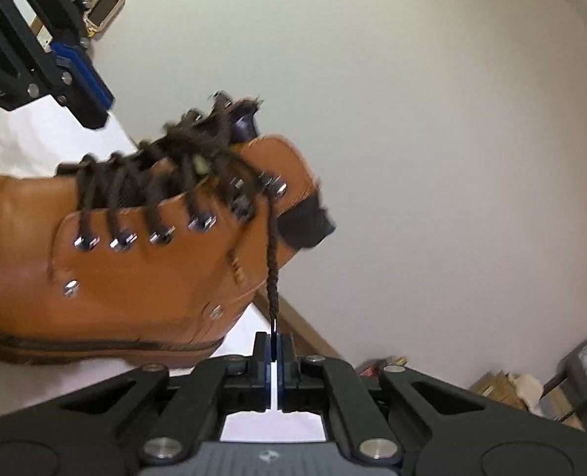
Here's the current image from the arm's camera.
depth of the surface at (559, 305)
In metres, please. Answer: 1.61 m from the camera.
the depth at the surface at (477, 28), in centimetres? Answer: I'd estimate 134 cm.
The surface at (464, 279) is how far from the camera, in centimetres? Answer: Looks like 167 cm.
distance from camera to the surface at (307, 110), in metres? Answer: The camera is 1.61 m from the surface at (307, 110).
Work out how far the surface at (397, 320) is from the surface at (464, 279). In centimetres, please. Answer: Somewhere around 40 cm.
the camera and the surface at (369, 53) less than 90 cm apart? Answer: nope
